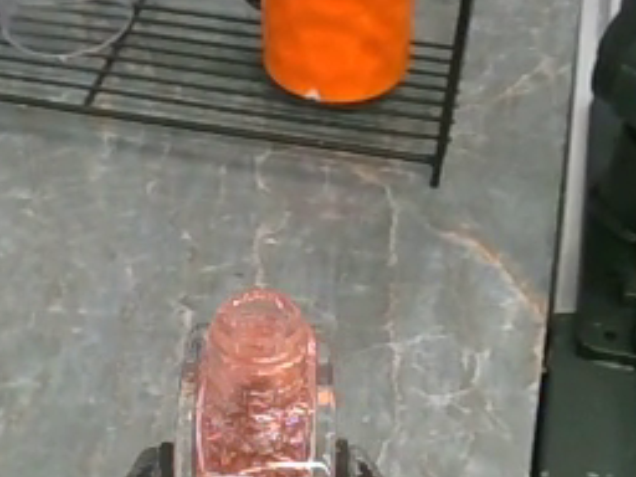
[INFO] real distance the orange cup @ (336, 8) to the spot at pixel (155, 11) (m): 0.164
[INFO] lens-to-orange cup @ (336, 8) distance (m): 0.543
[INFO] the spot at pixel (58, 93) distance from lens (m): 0.606
